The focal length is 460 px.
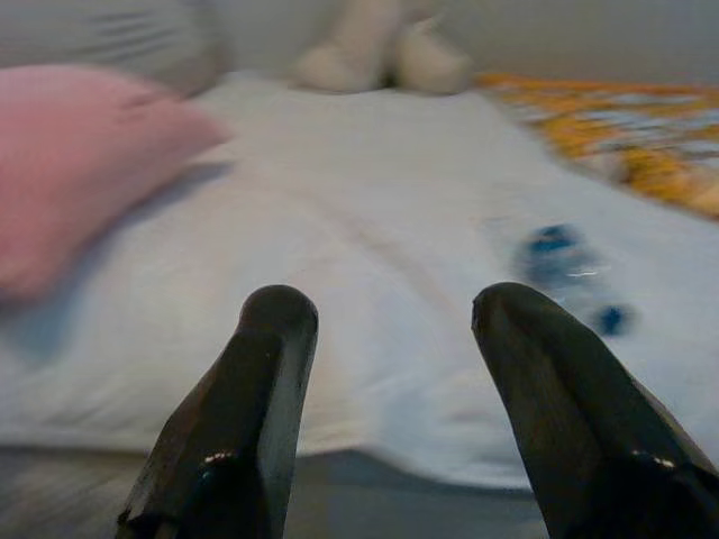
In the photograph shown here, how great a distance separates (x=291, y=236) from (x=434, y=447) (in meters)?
0.266

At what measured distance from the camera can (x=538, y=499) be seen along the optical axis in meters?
0.077

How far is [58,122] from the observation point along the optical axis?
0.430 metres

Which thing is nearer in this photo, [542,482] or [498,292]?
[542,482]

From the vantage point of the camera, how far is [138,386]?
33.8cm

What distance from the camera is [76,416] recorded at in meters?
0.341

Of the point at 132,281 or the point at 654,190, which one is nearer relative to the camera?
the point at 132,281

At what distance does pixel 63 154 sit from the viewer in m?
0.404

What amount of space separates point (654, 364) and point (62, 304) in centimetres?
49.2

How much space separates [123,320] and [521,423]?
1.218 ft

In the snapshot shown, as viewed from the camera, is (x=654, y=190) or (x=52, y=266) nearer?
(x=52, y=266)

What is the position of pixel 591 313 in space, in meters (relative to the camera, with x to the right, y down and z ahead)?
(0.200, 0.037, 0.400)

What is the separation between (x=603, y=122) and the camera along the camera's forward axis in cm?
93.1

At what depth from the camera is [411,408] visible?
33.3 centimetres

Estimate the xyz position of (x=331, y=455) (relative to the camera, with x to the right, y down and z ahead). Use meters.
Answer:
(-0.022, 0.130, 0.324)

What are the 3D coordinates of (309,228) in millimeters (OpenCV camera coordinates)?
(-60, -48, 510)

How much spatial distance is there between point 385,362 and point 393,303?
0.066 meters

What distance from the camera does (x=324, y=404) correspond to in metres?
0.323

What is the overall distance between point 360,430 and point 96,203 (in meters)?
0.314

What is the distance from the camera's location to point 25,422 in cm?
35.1

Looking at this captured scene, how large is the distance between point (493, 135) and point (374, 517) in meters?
0.716

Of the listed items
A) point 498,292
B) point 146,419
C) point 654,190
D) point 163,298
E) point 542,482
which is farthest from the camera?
point 654,190

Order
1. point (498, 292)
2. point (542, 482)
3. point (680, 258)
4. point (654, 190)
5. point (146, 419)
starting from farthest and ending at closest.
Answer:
point (654, 190)
point (680, 258)
point (146, 419)
point (498, 292)
point (542, 482)
